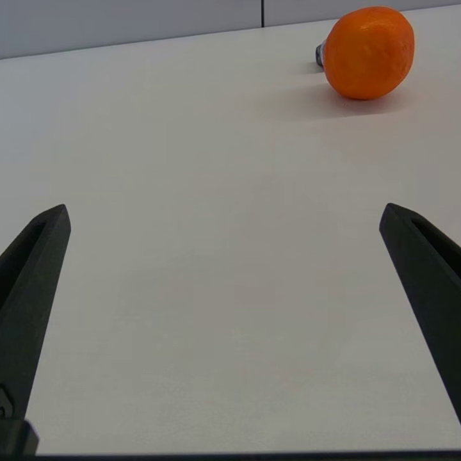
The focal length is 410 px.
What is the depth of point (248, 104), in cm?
40.6
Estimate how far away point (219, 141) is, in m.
0.359
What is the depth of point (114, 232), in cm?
28.4
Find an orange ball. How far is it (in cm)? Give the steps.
Pixel: (371, 39)
Opposite edges: (323, 53), (413, 53)
Apparent size = 413 − 323 = 90 px
Real size ≈ 7.2 cm
Distance = focal length × real size ÷ apparent size = 410 × 7.2 ÷ 90 = 32.8 cm
